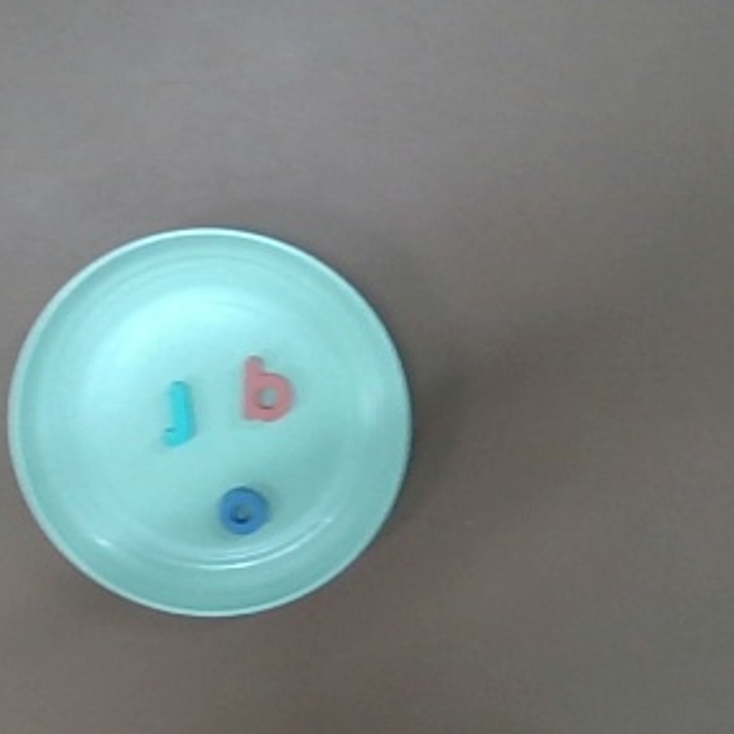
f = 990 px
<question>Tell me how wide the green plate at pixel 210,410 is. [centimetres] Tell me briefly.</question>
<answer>19.9 cm wide.</answer>
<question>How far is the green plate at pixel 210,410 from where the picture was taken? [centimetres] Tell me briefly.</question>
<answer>Estimated at 51.1 cm.</answer>
